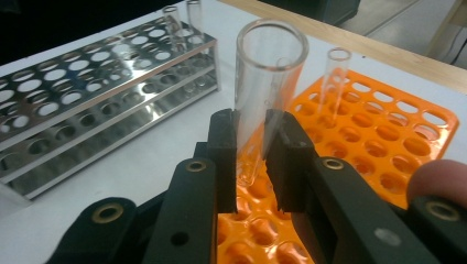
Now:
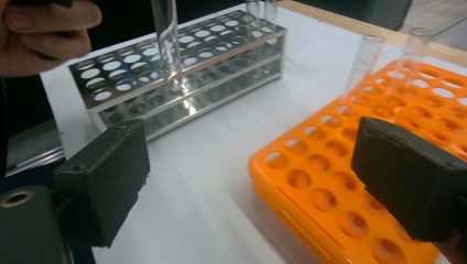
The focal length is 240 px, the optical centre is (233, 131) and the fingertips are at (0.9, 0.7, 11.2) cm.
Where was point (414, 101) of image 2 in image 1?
[345, 120]
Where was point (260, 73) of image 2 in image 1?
[194, 86]
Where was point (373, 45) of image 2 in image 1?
[284, 72]
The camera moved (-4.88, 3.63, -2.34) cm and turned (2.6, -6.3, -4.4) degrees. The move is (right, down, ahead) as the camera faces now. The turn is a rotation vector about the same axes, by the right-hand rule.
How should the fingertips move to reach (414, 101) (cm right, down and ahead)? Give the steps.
Match in image 1: (345, 120)
Lens distortion: small
Corrected for the turn = (345, 120) rotated by (-2.6, 6.3, 4.4) degrees = (379, 141)
Disparity in y = 141 − 101 = 40 px
Pixels from centre = 141 − 131 = 10 px
Depth = (focal length × move down − pixels from centre × move ahead) ÷ disparity = (240 × 3.63 − 10 × (-2.34)) ÷ 40 = (871.2 − (-23.4)) ÷ 40 = 894.6 ÷ 40 = 22.4 cm
Right of the camera ≈ 17.1 cm
Down from the camera ≈ -2.8 cm
Offset = (right, down, depth) − fingertips = (17.1, -2.8, 22.4) − (0.9, 0.7, 11.2) = (16.2, -3.5, 11.2) cm
Between the fingers? no
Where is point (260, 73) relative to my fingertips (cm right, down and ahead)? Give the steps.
Match in image 1: (194, 86)
Lens distortion: small
Corrected for the turn = (194, 86) rotated by (-2.6, 6.3, 4.4) degrees = (224, 96)
Disparity in x = 224 − 260 = -36 px
Pixels from centre = 224 − 233 = -9 px
Depth = (focal length × move right − pixels from centre × move ahead) ÷ disparity = (240 × (-4.88) − (-9) × (-2.34)) ÷ (-36) = (-1171.2 − 21.06) ÷ (-36) = -1192.26 ÷ (-36) = 33.1 cm
Right of the camera = (x − centre x) × depth ÷ focal length = (260 − 233) × 33.1 ÷ 240 = 3.7 cm
Down from the camera = (y − centre y) × depth ÷ focal length = (73 − 131) × 33.1 ÷ 240 = -8.0 cm
Offset = (right, down, depth) − fingertips = (3.7, -8.0, 33.1) − (0.9, 0.7, 11.2) = (2.8, -8.7, 21.9) cm
Between the fingers? no
